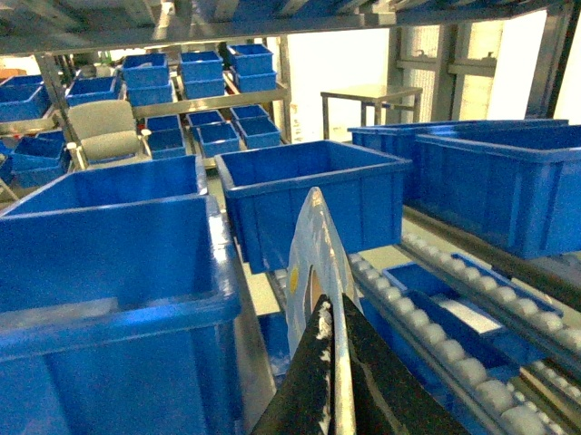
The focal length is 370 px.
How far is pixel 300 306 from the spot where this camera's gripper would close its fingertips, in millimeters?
71

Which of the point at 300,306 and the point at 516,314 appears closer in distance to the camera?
the point at 300,306

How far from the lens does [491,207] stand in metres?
0.610

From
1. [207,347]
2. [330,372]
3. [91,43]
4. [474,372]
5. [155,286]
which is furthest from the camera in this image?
[91,43]

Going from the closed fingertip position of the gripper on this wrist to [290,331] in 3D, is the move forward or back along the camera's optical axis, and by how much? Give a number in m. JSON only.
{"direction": "forward", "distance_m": 0.097}

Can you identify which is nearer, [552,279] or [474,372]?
[474,372]

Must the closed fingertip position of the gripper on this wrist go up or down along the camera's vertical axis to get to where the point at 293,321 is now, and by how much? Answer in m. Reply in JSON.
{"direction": "down", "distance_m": 0.028}

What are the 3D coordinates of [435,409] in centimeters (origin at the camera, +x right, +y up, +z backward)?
(2.3, -3.2, -6.2)

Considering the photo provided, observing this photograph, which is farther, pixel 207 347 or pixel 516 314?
pixel 516 314

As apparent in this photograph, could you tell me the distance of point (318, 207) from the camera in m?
0.137

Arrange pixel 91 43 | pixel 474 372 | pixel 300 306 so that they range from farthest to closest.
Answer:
1. pixel 91 43
2. pixel 474 372
3. pixel 300 306

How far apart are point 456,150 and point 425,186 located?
133mm

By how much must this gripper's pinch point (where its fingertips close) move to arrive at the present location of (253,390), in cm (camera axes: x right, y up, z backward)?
(-5.5, -14.6, -26.9)

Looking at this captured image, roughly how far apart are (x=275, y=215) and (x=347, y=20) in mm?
541

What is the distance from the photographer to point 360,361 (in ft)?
0.238

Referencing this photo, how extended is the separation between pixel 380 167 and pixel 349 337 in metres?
0.611

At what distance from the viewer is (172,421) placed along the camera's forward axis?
284 millimetres

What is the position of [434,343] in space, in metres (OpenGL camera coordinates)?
(0.168, -0.149, -0.455)

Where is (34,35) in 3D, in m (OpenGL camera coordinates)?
(-0.518, 0.369, -0.713)

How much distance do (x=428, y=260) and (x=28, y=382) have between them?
2.024 ft

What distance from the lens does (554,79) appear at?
0.920m

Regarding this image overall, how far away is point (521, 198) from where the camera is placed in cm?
55.2

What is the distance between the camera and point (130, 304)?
0.604 metres

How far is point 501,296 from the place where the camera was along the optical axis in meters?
0.542

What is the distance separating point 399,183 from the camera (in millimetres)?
701

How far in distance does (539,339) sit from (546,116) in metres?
0.742

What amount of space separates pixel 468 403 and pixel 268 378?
0.218 metres
